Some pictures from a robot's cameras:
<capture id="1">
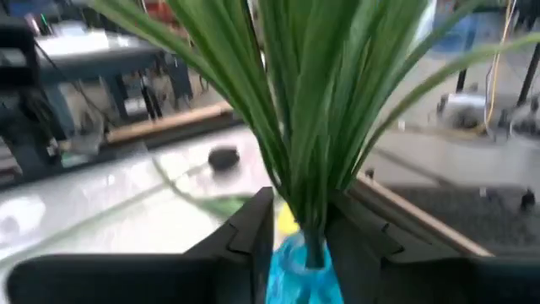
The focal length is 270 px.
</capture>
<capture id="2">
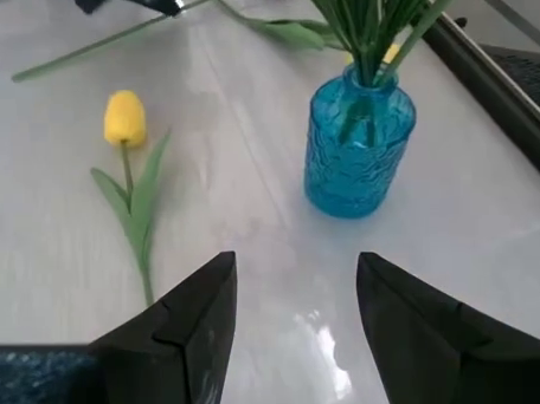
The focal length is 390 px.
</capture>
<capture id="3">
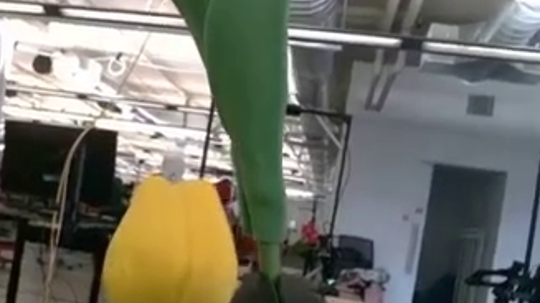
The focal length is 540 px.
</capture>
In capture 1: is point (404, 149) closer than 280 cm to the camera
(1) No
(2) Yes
2
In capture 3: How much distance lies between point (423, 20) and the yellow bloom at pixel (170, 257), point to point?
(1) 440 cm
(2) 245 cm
1
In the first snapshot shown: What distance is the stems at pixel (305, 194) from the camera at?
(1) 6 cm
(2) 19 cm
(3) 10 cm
3
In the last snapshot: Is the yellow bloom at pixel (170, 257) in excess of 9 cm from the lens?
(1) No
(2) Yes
2
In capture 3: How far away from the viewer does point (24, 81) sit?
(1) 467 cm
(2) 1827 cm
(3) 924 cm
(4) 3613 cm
1
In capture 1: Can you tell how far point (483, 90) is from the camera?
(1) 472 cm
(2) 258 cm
2
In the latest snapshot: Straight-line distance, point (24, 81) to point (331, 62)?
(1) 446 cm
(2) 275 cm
2
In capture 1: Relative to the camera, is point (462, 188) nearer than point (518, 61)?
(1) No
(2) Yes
2
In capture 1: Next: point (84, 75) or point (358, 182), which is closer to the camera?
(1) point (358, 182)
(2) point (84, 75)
1
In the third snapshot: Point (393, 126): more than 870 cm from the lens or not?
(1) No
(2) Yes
1
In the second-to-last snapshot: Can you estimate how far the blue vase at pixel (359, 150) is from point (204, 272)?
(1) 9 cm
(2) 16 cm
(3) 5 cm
2
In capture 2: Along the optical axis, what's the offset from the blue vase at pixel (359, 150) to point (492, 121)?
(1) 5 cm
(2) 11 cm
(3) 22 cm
2
